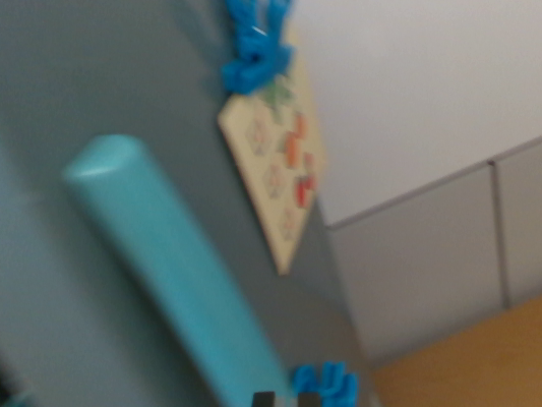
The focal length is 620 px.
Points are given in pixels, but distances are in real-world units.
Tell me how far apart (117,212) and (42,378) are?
0.183ft

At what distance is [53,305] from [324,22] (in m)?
0.277

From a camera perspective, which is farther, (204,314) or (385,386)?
(385,386)

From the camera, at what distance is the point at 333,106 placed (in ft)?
1.390

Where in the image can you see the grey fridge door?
(82, 93)

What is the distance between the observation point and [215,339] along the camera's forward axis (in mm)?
204

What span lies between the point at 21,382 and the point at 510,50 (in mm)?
384

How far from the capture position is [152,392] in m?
0.191

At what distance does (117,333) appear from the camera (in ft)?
0.594

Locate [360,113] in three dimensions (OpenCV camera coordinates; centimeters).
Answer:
(6.2, -6.2, 43.1)

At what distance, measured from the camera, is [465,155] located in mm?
473

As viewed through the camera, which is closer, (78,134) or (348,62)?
(78,134)

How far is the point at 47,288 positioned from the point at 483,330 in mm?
467

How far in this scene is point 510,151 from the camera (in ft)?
1.590

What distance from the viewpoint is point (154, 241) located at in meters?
0.185

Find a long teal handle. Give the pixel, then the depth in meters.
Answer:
(174, 277), 0.191 meters

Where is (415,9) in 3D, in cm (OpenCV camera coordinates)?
(9.3, -12.5, 40.5)

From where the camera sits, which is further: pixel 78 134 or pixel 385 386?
pixel 385 386

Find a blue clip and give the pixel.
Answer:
(255, 34)

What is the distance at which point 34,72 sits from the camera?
0.544 feet
